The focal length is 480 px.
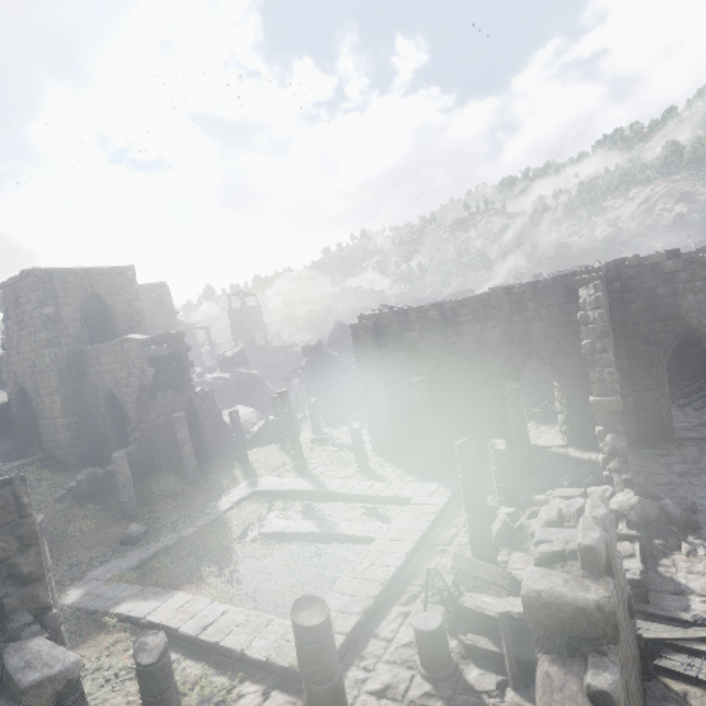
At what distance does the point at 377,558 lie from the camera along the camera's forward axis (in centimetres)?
1315

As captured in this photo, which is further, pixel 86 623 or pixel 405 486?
pixel 405 486

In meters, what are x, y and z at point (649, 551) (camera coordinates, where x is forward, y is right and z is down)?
(11.99, 6.96, 4.69)

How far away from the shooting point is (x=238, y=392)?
128 feet

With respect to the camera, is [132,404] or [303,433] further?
[303,433]

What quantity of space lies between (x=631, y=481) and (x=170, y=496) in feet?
56.8

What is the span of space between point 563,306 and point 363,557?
12.6m

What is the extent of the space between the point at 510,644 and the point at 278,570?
763 cm

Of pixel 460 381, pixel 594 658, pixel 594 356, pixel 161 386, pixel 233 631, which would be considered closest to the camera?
pixel 594 658

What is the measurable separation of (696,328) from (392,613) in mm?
14531

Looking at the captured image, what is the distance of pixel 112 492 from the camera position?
20.5m

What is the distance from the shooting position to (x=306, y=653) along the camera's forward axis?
19.5ft

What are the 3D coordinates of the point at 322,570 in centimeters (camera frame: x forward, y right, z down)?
(1416, -93, 636)

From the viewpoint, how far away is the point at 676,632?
29.5ft

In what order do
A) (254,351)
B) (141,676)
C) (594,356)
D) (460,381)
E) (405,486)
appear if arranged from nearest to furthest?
(141,676) < (594,356) < (405,486) < (460,381) < (254,351)

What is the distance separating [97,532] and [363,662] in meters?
12.4

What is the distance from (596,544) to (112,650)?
1159 cm

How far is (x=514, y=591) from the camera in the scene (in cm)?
1127

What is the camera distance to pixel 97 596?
13.7 metres

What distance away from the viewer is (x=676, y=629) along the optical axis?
9.07 meters

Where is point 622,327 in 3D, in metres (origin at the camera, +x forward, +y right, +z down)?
(18.57, 9.88, -0.94)

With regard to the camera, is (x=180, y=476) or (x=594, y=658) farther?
(x=180, y=476)

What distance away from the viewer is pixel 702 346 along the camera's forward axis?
25958mm
